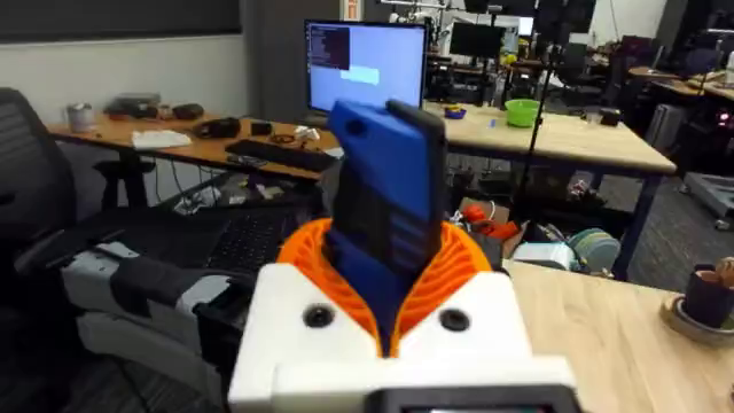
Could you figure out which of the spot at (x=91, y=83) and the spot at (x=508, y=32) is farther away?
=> The spot at (x=508, y=32).
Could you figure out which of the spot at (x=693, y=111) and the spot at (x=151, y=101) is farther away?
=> The spot at (x=693, y=111).
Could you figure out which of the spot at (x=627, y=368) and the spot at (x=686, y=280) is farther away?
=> The spot at (x=686, y=280).
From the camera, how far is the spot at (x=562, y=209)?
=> Around 2.57 metres.
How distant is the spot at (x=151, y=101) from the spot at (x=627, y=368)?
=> Around 2.78 metres.
